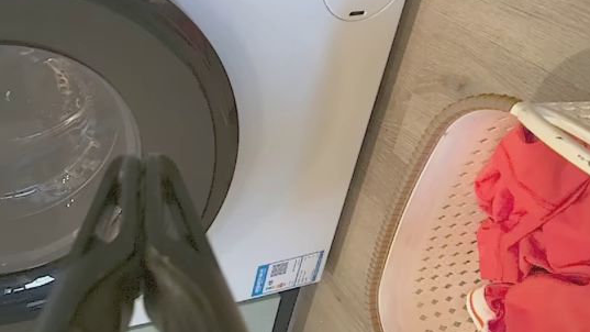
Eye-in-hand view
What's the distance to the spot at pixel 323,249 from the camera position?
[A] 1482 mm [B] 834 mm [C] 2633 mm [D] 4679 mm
[B]
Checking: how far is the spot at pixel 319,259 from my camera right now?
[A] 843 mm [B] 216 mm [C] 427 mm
[A]
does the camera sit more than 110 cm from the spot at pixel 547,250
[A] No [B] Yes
[A]
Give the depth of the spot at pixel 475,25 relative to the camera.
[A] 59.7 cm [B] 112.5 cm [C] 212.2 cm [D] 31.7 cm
[A]
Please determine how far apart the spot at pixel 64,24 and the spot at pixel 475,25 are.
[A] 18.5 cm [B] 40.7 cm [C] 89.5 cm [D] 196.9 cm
[B]
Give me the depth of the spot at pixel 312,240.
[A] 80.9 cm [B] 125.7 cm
[A]
